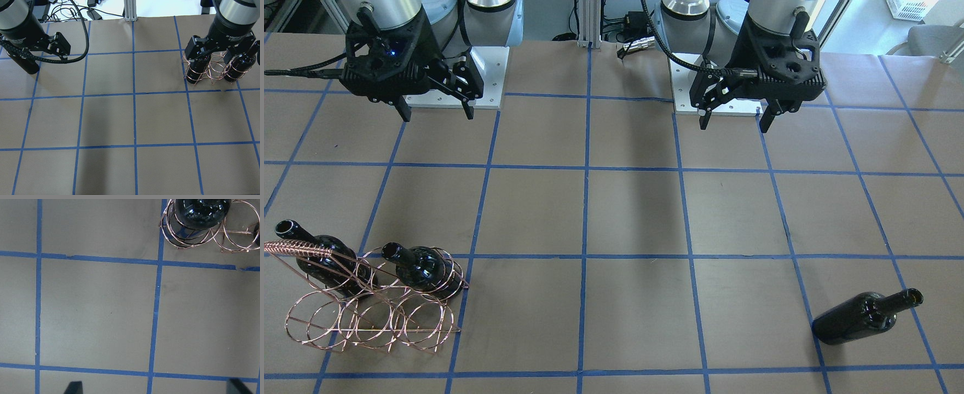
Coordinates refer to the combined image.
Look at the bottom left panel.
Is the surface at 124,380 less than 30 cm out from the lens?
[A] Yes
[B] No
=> B
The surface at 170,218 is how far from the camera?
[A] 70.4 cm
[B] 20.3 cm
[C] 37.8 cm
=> C
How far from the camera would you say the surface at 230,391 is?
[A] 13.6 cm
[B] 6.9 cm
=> A
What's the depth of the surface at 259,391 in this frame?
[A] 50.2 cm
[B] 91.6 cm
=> A
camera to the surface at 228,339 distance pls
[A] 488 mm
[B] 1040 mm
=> A
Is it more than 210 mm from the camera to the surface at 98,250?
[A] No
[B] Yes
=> B
